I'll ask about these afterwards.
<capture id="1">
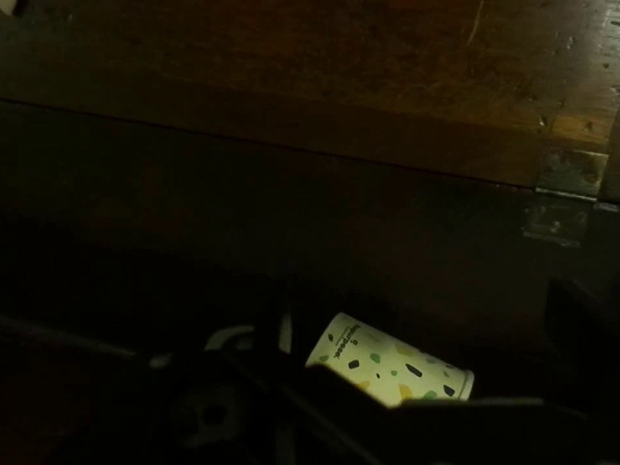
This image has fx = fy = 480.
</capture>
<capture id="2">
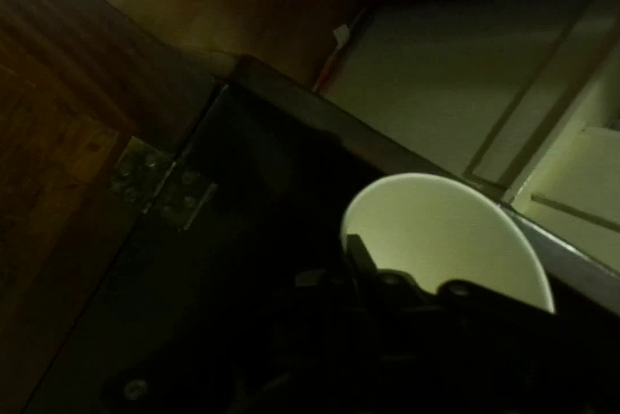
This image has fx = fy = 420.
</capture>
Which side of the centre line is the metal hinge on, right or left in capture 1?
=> Right
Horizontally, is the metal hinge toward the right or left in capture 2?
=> Left
